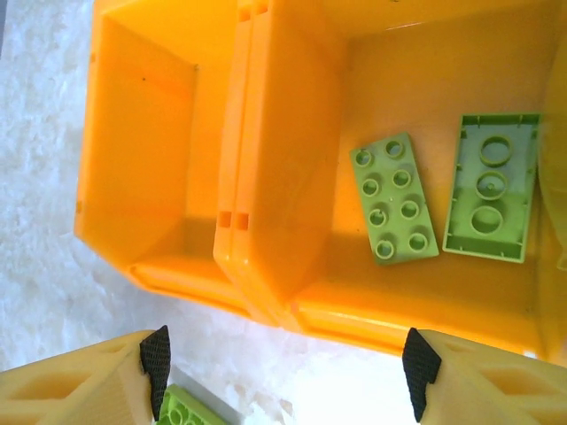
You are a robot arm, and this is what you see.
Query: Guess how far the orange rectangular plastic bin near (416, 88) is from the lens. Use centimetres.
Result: 18.4 centimetres.
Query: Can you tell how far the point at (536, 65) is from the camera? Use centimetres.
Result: 15.7 centimetres.
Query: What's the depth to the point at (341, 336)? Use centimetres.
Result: 16.4 centimetres.
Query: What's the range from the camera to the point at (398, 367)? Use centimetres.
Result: 18.4 centimetres.
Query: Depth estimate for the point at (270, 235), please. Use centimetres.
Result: 15.2 centimetres.
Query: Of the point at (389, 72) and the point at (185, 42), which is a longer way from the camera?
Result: The point at (185, 42).
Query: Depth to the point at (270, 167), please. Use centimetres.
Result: 14.9 centimetres.
